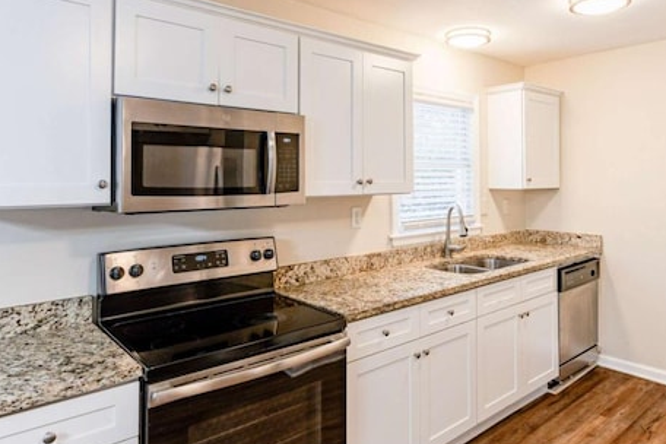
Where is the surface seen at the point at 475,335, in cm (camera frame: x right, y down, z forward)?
(79, 62, 264)

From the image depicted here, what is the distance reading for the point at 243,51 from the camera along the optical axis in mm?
2050

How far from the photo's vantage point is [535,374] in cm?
306

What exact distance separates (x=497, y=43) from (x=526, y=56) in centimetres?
51

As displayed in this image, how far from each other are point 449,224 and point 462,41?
1.24 metres

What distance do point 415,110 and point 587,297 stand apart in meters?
1.91

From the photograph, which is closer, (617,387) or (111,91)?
(111,91)

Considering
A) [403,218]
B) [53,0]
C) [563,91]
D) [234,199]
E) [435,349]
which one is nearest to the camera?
[53,0]

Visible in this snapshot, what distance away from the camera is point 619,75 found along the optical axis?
3.43 metres

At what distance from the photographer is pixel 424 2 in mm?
2604

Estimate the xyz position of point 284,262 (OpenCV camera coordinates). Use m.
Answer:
(-0.25, 0.21, 2.60)

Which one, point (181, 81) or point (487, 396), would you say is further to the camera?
point (487, 396)

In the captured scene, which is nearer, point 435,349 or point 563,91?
point 435,349

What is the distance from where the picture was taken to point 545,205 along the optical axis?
4006 mm

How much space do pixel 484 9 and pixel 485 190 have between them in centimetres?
149

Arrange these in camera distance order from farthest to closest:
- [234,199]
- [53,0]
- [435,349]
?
[435,349]
[234,199]
[53,0]

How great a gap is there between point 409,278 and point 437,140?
118 centimetres

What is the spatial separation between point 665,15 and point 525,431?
2632 millimetres

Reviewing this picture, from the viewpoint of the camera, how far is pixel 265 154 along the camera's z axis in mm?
2080

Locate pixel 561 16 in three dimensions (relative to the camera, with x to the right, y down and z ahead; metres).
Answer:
(1.40, -1.26, 2.78)

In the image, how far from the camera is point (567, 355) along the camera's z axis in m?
3.31

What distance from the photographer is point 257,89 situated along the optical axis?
2103mm

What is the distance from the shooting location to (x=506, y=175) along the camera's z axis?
3.64m
